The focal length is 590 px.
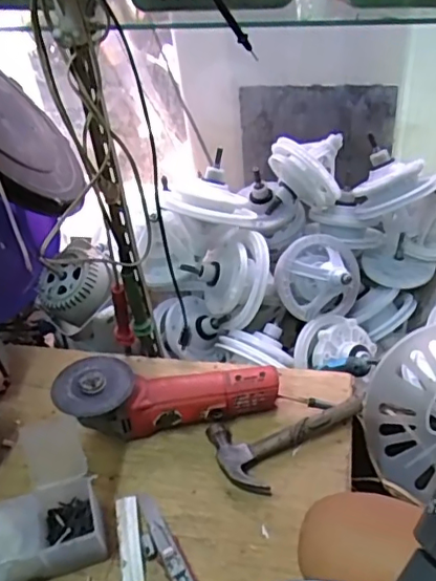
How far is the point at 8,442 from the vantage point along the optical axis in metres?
0.796

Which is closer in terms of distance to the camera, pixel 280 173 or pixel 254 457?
pixel 254 457

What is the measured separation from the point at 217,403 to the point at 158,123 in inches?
21.46

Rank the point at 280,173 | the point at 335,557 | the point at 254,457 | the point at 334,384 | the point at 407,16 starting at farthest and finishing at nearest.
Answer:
1. the point at 280,173
2. the point at 334,384
3. the point at 254,457
4. the point at 407,16
5. the point at 335,557

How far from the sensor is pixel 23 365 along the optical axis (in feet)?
2.917

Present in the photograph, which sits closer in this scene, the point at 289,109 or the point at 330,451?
the point at 330,451

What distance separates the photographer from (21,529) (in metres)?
0.639

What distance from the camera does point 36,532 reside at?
64.6cm

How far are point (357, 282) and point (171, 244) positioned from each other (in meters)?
0.339

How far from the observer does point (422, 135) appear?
102.7 centimetres

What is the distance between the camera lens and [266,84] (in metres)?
1.196

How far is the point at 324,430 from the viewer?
76.0 centimetres

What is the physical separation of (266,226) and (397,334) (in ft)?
0.963

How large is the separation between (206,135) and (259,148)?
14.0 centimetres

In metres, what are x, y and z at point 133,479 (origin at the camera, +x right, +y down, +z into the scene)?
(-0.107, 0.240, 0.754)

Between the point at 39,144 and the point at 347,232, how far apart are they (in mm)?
531

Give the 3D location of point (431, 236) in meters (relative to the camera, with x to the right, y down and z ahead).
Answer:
(0.379, -0.096, 1.037)

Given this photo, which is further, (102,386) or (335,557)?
(102,386)

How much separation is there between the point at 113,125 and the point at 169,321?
1.216 feet

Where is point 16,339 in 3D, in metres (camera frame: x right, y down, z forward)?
(-0.368, 0.089, 1.089)

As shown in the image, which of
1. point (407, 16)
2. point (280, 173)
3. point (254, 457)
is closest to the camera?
point (407, 16)

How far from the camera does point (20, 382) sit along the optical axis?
875 millimetres

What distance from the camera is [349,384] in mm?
825
